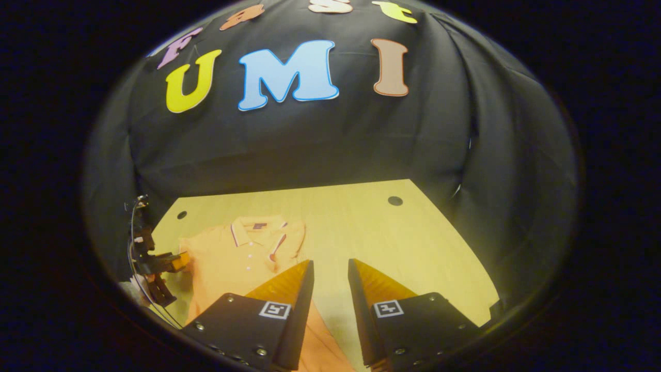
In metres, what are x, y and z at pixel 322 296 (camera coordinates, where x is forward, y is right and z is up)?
(0.278, -0.018, -0.250)

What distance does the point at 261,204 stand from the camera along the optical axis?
0.584 m

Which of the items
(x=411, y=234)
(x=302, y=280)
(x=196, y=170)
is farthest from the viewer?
(x=196, y=170)

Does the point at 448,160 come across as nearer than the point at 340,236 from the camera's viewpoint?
No

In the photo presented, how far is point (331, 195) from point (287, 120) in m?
0.354

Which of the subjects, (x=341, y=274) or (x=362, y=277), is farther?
(x=341, y=274)

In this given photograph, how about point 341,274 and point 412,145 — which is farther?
point 412,145

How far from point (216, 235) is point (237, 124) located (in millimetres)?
446

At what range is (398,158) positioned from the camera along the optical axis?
65.5 cm

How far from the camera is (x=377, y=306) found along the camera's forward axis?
0.213ft

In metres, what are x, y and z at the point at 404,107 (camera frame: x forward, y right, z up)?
(0.532, 0.286, 0.367)

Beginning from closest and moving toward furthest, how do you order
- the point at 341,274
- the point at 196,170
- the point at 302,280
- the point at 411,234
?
the point at 302,280
the point at 341,274
the point at 411,234
the point at 196,170

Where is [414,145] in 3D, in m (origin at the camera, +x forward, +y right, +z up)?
(0.623, 0.358, 0.217)

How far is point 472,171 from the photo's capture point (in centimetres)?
51.1

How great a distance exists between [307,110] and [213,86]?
421 millimetres

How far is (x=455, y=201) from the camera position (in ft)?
2.023

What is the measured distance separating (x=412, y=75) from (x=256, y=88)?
602mm

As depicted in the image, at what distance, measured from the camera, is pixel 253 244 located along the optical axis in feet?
1.320

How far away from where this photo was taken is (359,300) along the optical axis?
8.1 centimetres

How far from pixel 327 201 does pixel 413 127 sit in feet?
1.595

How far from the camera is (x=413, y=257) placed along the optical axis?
349mm

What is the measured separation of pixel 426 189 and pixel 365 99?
0.529m

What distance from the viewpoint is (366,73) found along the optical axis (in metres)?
0.450
